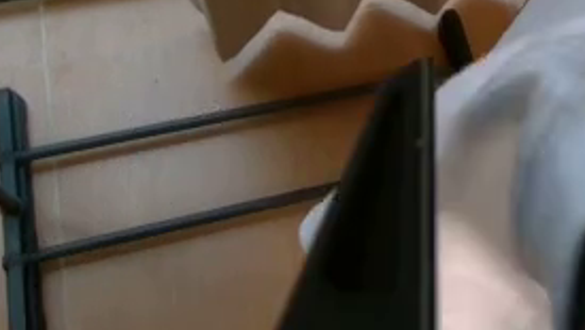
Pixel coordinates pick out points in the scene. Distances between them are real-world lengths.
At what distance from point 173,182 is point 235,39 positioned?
0.857ft

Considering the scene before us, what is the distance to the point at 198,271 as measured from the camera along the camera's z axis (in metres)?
1.205

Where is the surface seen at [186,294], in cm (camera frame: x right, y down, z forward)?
(-16.2, 20.5, 119.5)

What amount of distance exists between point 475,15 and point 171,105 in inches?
23.28

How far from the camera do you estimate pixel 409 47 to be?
1.308 m

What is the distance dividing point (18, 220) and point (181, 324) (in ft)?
0.988

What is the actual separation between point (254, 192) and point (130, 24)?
0.379 m

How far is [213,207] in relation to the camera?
1.231m

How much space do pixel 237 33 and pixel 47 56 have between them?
0.335 meters

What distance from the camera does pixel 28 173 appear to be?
4.079 ft

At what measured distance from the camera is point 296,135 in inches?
49.80

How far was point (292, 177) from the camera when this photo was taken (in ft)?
4.077

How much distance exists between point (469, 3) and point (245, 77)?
0.457 meters

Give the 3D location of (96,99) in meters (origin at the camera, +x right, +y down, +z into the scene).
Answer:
(-0.323, -0.116, 1.275)

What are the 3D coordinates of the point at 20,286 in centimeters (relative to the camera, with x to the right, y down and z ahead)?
(-40.2, 18.1, 118.3)

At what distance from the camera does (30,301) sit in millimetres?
1177

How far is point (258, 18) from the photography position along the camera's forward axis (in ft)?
3.977

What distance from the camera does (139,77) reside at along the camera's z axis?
1.287m
